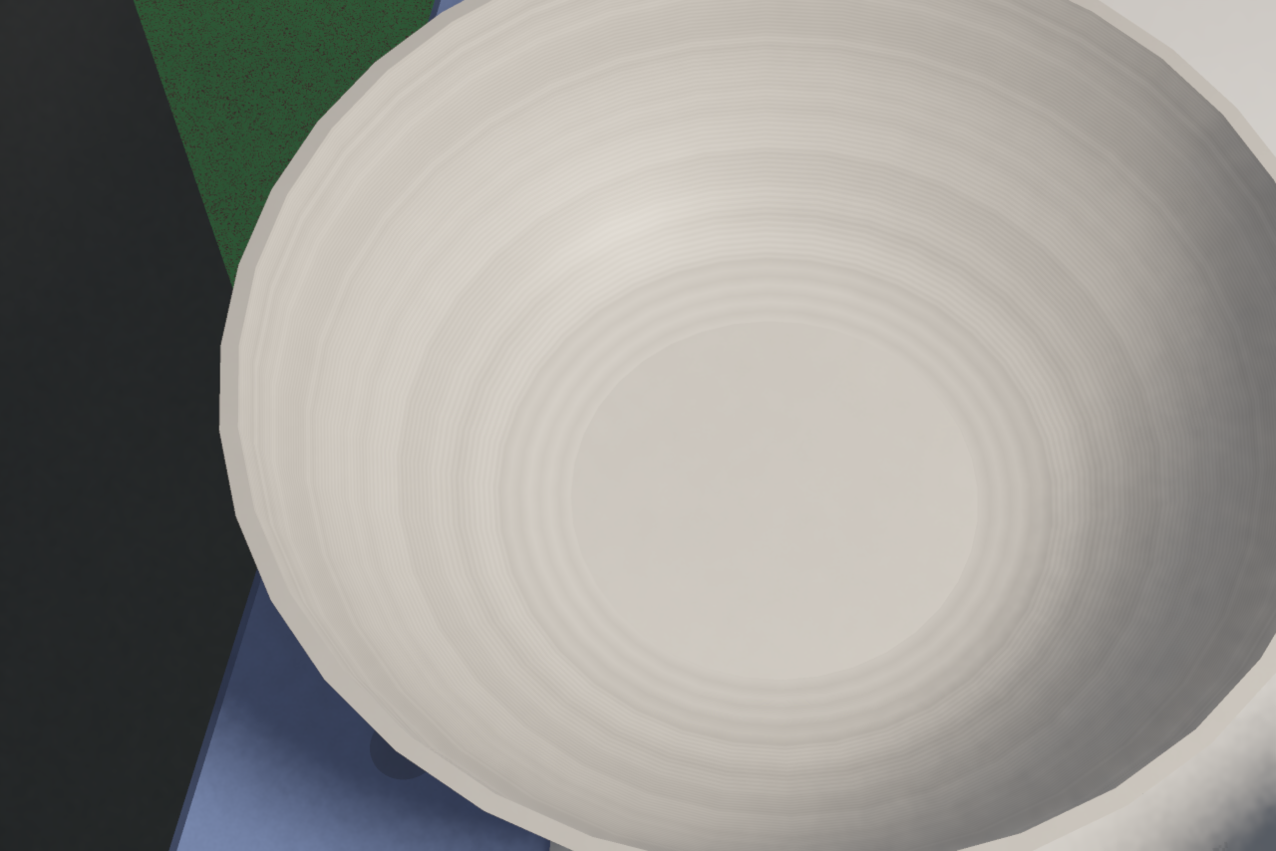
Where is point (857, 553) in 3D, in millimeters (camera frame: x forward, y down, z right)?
(381, 24, 40)

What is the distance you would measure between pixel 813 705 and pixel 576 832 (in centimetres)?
7.7

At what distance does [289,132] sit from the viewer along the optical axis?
157.3cm

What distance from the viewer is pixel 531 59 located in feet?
1.285

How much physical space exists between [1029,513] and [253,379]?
0.470 ft

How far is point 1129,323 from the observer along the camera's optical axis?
0.384 metres

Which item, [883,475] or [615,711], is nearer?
[615,711]

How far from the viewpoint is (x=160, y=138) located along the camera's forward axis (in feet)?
2.777

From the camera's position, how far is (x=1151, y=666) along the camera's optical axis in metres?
0.343

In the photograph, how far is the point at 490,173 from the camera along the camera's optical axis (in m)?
0.395

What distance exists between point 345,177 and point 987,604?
0.456ft

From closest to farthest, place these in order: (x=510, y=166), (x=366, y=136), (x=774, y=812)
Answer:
(x=774, y=812) → (x=366, y=136) → (x=510, y=166)

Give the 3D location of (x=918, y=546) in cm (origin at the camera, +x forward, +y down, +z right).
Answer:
(38.1, 2.2, 5.2)

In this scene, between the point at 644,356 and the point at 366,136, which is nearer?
the point at 366,136

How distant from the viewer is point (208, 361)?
0.949 m

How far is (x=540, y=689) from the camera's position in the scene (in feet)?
1.180

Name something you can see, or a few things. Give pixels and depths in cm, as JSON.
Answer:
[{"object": "bowl", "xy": [771, 417], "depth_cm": 39.6}]

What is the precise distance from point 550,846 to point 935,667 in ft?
0.246
